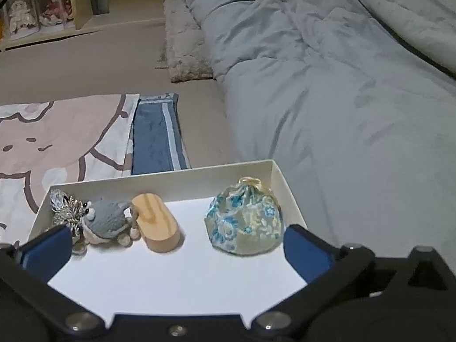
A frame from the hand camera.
- In a list sorted by increasing x-coordinate, would an object exactly at the image centre come after or before the grey crocheted creature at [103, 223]?
- After
- After a left-right mirror of this image, would the grey crocheted creature sit in the right or left half?
- Right
